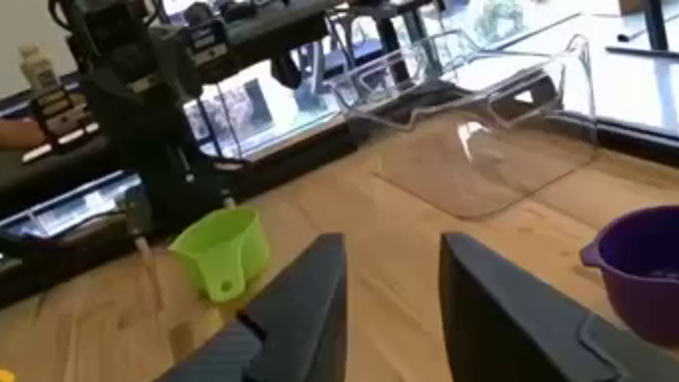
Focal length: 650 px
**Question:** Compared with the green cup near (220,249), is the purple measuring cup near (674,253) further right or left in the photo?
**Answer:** right

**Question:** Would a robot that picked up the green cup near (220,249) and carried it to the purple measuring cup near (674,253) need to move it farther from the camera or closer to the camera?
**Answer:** closer

